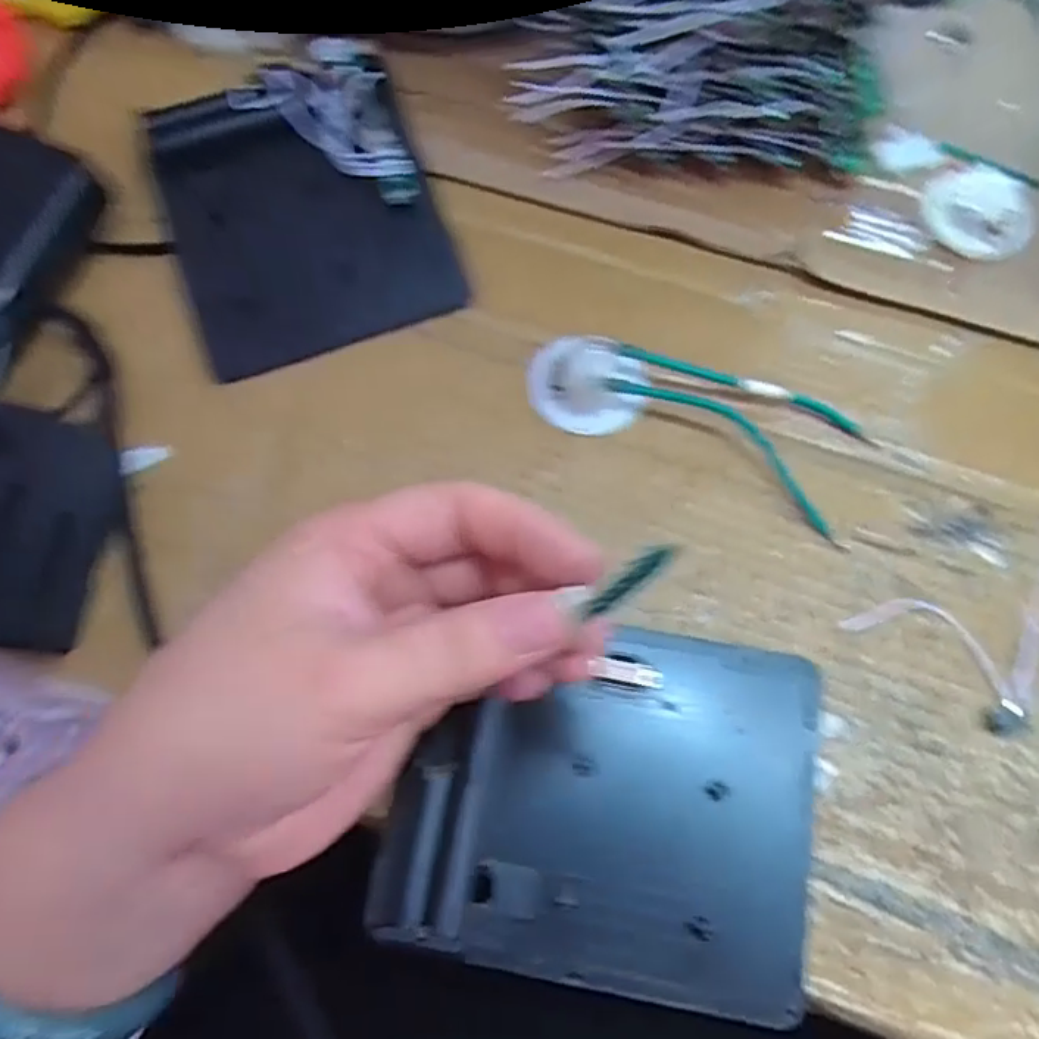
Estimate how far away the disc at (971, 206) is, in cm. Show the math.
Edge pixels: (920, 212), (1034, 212)
Physical size ≈ 4.7 cm
Size in pixels = 1034 - 920 = 114 px
Focal length ≈ 830 px
Distance from the camera = focal length × physical size / size in pixels = 830 × 4.7 / 114 = 34.2 cm
